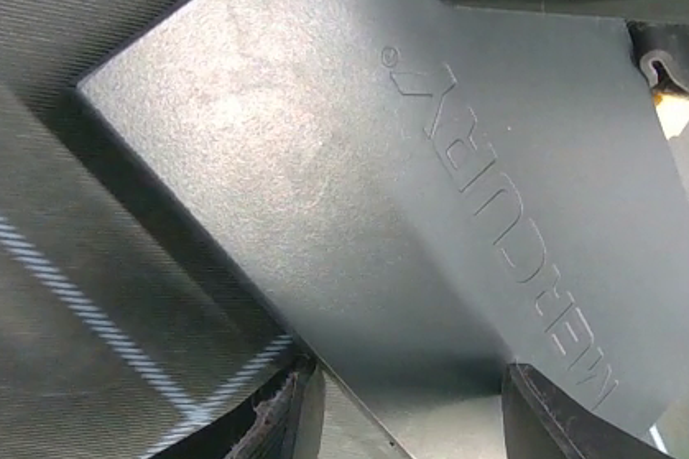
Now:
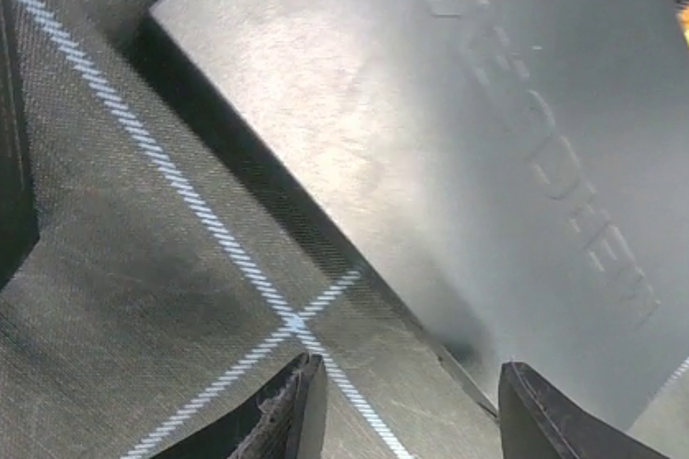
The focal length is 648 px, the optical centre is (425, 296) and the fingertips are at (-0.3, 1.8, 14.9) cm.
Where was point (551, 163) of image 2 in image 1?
[517, 246]
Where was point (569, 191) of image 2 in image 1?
[535, 274]
